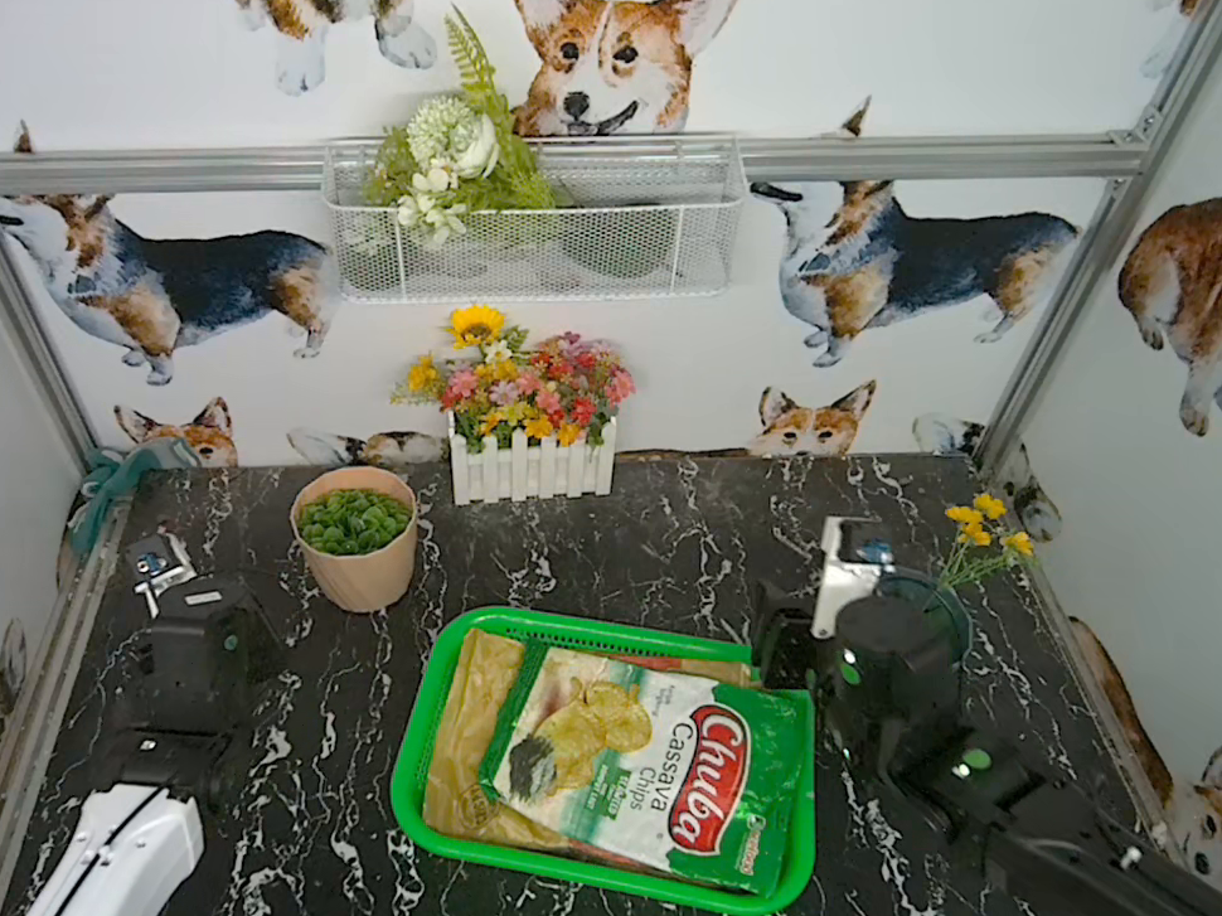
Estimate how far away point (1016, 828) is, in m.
0.547
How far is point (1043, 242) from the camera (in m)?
1.045
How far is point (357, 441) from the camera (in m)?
1.252
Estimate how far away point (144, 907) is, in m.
0.523
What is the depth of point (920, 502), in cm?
120.4
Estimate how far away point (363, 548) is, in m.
1.003
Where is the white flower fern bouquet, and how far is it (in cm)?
(456, 159), 79.9 cm
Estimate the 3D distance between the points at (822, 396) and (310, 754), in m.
0.772
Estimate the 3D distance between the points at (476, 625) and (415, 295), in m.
0.335
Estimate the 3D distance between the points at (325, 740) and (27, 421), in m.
0.551
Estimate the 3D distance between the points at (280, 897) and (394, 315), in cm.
64.7
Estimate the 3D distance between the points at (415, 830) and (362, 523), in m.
0.351
